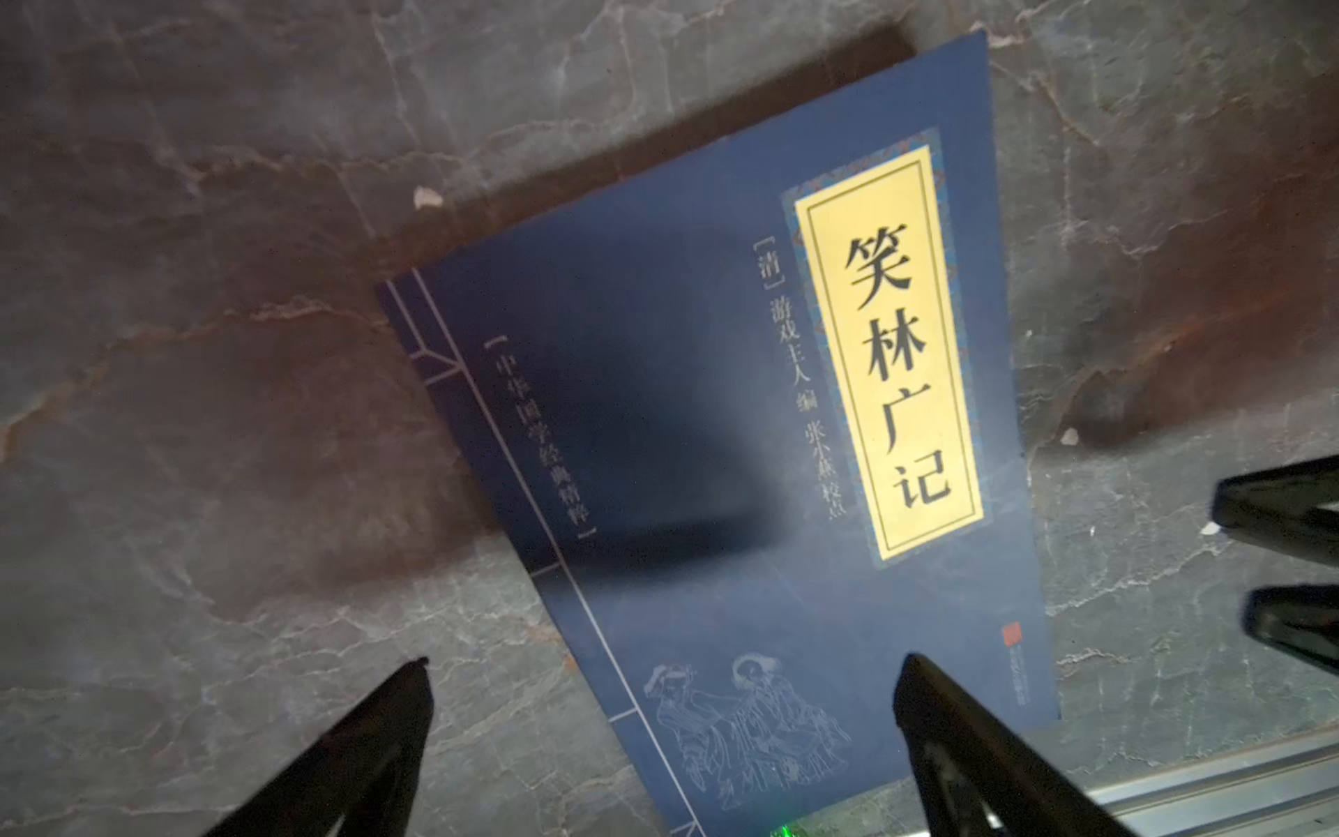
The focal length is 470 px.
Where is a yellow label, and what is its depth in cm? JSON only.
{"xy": [872, 234], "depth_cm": 10.5}
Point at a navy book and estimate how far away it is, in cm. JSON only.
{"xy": [708, 361], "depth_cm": 10.8}
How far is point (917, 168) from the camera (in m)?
0.102
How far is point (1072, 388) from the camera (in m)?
0.142
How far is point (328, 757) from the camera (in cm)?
7.0
